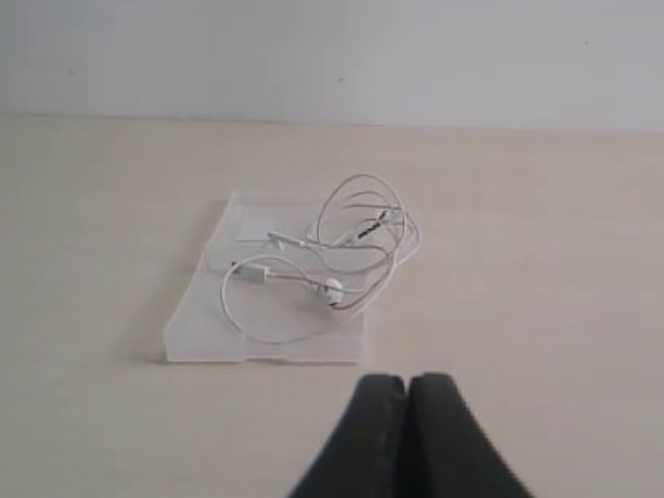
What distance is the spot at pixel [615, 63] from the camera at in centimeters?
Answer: 65.9 cm
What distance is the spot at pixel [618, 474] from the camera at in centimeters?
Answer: 36.7 cm
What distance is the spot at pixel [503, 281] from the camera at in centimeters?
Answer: 50.5 cm
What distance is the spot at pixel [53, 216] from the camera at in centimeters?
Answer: 61.6 cm
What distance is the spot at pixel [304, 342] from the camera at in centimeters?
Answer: 46.5 cm
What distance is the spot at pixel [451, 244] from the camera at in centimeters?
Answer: 54.7 cm
